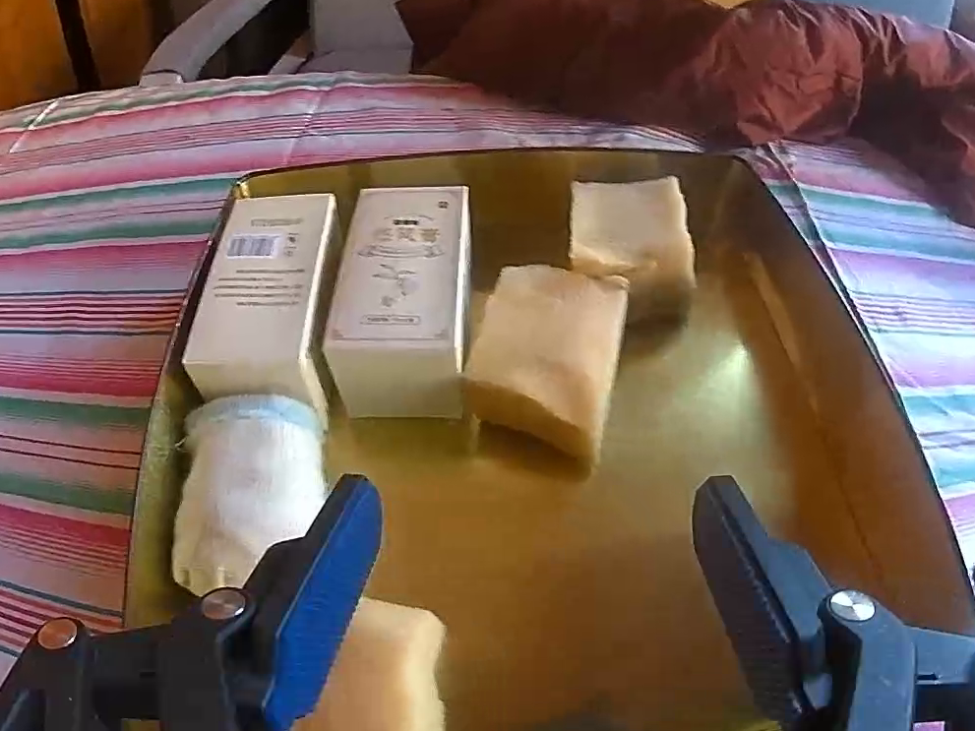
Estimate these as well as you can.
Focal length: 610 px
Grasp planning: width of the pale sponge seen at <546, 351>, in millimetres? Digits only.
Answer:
56
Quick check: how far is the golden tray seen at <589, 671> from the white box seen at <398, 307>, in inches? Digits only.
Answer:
6.1
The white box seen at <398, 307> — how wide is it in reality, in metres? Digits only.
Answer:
0.054
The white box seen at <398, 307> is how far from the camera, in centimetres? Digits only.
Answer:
23.0
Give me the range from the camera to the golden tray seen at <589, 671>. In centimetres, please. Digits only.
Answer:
19.1
